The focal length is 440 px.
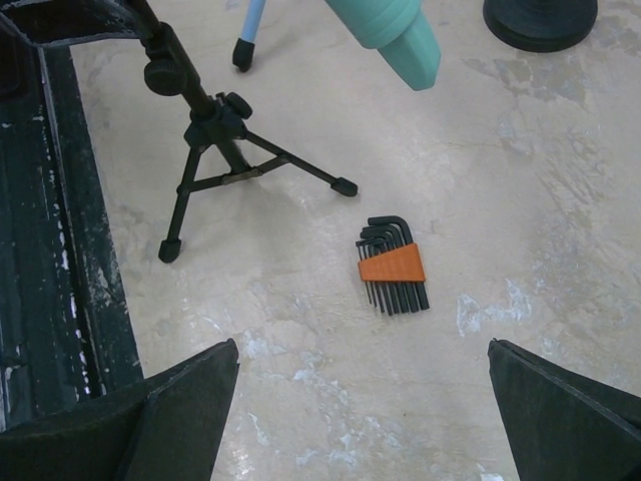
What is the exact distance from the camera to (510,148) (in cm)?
36.6

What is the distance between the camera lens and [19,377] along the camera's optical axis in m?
0.358

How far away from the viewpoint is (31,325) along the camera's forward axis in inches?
14.78

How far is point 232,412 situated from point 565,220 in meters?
0.298

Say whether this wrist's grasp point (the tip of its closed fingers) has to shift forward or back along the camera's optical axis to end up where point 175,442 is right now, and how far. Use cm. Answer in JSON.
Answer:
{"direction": "back", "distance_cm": 4.5}

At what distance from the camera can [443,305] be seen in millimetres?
325

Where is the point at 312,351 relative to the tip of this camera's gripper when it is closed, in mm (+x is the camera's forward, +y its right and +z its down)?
(185, -19, 46)

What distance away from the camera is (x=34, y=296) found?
1.267ft

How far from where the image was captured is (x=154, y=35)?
9.61 inches

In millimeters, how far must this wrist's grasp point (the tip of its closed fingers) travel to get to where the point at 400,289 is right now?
186

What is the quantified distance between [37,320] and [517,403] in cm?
38.7

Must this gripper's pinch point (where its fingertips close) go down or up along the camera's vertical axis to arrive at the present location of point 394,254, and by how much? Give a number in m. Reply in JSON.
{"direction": "up", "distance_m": 0.027}

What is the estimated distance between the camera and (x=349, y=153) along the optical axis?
1.287ft

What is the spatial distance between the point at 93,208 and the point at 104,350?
13.3 cm

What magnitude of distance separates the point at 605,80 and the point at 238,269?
1.225 feet

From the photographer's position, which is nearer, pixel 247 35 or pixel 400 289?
pixel 400 289

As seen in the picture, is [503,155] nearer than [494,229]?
No

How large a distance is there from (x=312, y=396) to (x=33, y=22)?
280 mm

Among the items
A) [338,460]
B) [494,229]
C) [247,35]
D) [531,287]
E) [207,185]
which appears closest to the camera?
[338,460]

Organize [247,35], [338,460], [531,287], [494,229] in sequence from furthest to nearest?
[247,35]
[494,229]
[531,287]
[338,460]

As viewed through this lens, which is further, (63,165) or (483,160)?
(63,165)

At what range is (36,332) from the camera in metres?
0.372

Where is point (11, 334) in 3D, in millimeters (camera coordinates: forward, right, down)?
(374, -246, 75)

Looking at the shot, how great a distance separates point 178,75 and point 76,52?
1.088 ft

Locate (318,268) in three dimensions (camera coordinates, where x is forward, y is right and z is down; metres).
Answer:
(0.355, 0.000, 0.022)

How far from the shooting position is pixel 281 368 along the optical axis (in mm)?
329

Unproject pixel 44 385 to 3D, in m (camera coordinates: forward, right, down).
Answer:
(0.353, -0.210, 0.111)
